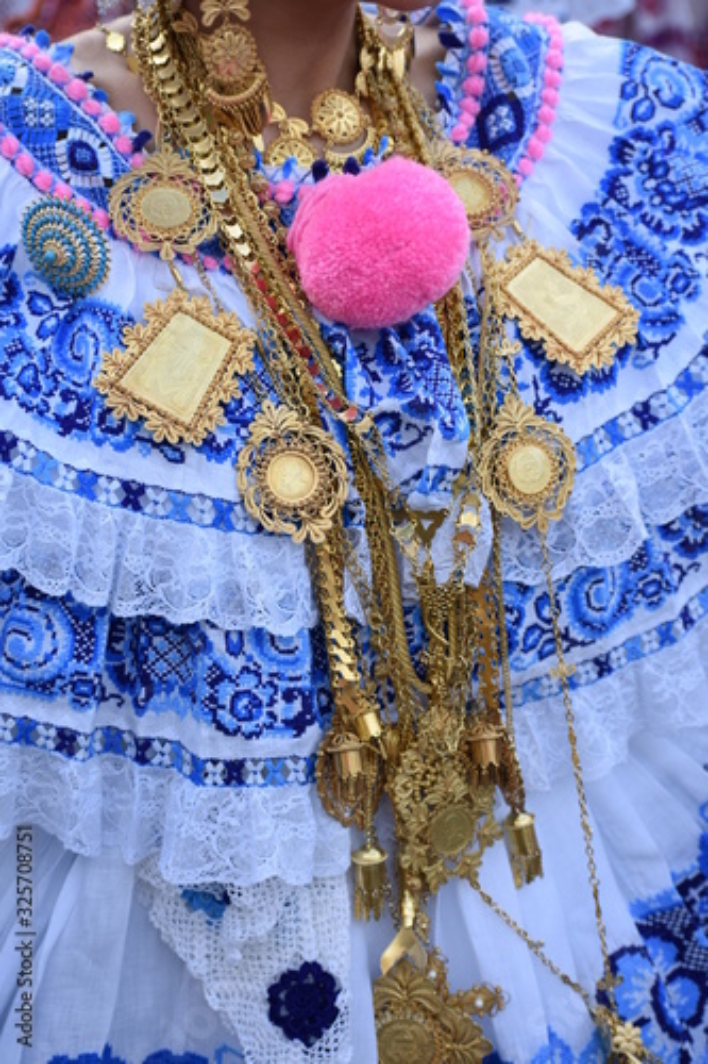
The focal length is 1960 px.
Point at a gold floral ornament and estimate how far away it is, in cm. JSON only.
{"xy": [177, 369], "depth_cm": 95.9}
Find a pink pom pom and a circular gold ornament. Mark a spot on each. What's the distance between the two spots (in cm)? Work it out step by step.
Pink pom pom: at (379, 243), depth ~ 96.6 cm
Circular gold ornament: at (292, 475), depth ~ 95.5 cm
Gap across the image ~ 12.2 cm
Depth gap = 96.6 - 95.5 = 1.1 cm
Total distance = sqrt(gap across the image**2 + depth gap**2) = sqrt(12.2**2 + 1.1**2) = 12.2 cm
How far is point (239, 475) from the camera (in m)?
0.948
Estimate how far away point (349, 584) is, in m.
0.970
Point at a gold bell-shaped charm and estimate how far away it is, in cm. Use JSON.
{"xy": [524, 848], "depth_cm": 99.4}
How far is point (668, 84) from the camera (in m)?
1.079
